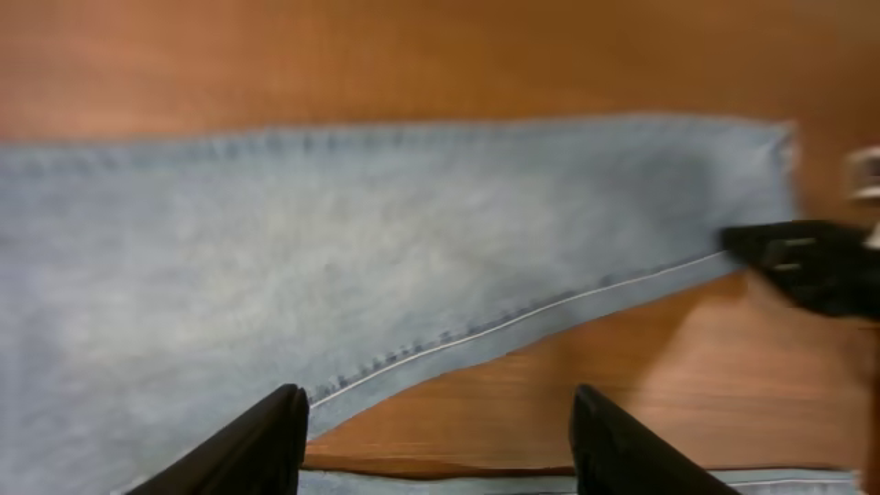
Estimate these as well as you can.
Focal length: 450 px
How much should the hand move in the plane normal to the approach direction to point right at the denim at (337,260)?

left by 0.072 m; down by 0.072 m

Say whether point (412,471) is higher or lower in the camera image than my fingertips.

lower

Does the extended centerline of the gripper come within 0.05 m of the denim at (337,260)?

no

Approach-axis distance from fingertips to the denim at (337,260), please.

roughly 0.204 m

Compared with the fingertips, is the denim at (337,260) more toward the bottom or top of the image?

top

